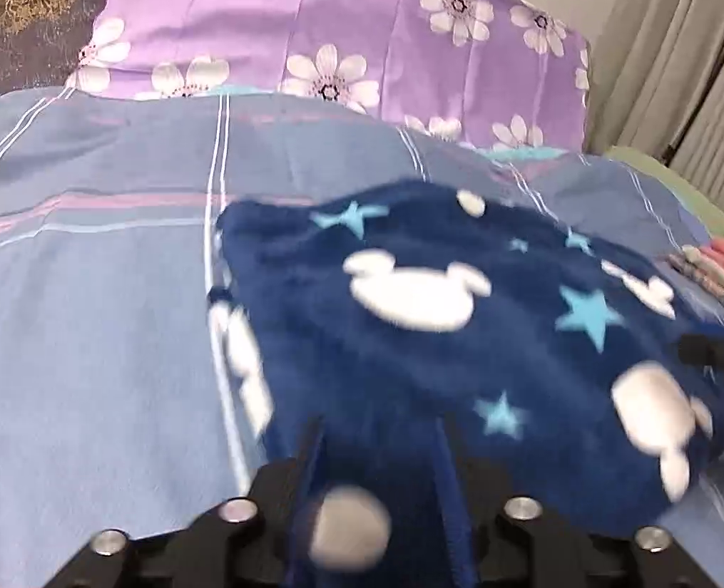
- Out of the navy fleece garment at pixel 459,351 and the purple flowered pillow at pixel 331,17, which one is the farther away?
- The purple flowered pillow is farther.
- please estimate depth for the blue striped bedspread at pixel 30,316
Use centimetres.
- Depth: 21.4 centimetres.
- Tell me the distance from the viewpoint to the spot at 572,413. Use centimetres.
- It's 19.1 centimetres away.
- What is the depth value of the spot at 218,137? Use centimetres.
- Roughly 56.4 centimetres.
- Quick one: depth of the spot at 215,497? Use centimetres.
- The camera is 16.3 centimetres from the spot at 215,497.
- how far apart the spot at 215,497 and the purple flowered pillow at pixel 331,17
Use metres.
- Straight line: 1.075 metres.
